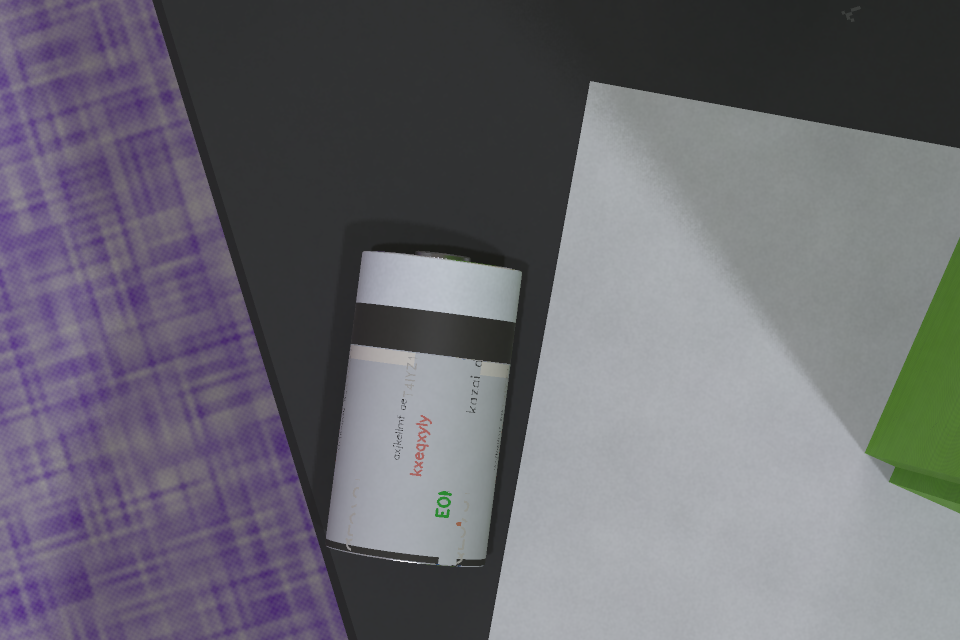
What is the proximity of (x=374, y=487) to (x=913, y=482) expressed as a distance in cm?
10.8

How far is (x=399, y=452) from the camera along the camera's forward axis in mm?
559

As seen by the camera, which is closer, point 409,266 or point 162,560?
point 409,266

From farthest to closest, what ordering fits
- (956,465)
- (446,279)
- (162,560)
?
(162,560), (446,279), (956,465)

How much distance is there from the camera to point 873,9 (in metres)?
0.593

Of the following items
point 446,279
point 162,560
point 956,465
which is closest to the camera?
point 956,465

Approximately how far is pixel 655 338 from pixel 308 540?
0.714 m

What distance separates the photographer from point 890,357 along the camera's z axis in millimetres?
592

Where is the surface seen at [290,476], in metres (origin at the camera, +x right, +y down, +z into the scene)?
(-0.087, 0.072, 1.290)

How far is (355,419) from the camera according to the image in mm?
566

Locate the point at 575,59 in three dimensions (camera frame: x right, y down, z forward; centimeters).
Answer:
(2.0, -5.5, 59.3)

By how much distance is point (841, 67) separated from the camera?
23.35 inches

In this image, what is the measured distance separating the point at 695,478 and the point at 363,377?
7.7 centimetres

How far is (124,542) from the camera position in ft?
4.232

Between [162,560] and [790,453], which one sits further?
[162,560]

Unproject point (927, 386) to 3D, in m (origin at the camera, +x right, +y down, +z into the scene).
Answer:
(0.087, 0.013, 0.548)

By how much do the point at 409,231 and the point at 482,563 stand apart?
73 mm

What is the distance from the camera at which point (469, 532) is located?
565mm

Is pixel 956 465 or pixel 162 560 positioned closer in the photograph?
pixel 956 465

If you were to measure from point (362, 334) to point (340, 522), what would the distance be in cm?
3.8

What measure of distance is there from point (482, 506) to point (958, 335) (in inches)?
4.00

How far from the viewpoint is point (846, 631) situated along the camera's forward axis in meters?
0.591

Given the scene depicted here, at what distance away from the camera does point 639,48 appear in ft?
1.946
